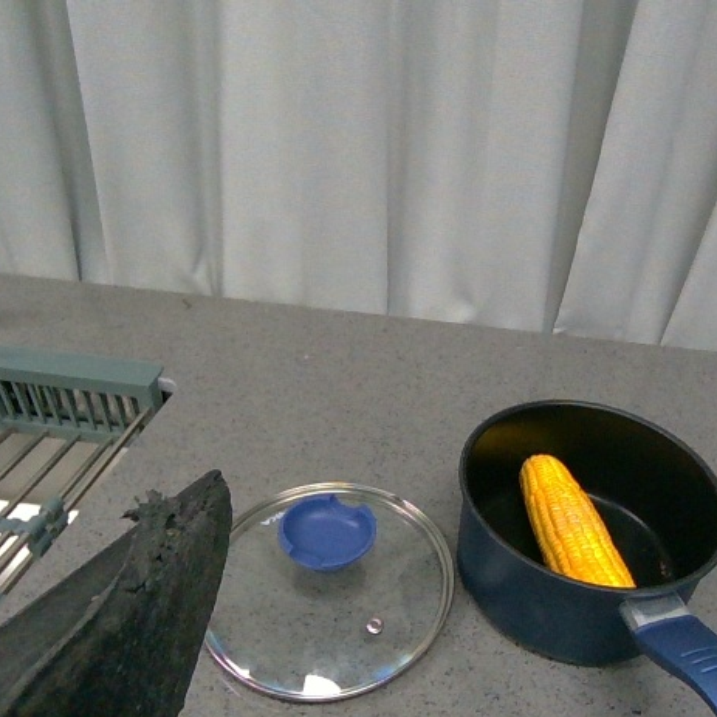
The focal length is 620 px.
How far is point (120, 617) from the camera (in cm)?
6.8
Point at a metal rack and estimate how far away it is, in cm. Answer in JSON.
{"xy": [8, 465], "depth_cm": 58.9}
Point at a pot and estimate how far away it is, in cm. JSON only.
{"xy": [552, 581], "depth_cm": 33.3}
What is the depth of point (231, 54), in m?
0.60
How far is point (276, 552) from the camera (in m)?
0.43
